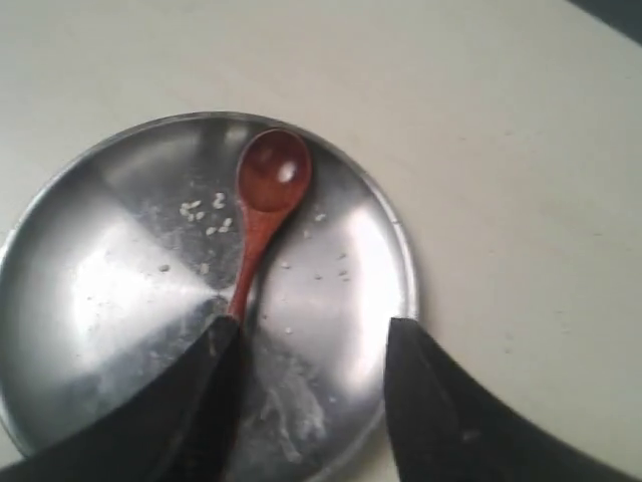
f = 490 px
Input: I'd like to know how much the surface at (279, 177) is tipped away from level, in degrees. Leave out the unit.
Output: 7
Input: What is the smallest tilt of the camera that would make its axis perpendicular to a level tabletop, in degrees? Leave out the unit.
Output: 22
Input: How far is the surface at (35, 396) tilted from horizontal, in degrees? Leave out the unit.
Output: 24
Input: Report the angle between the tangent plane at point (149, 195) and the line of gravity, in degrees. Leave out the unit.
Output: 81
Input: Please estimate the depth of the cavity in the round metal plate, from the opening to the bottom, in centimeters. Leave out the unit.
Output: 1.2
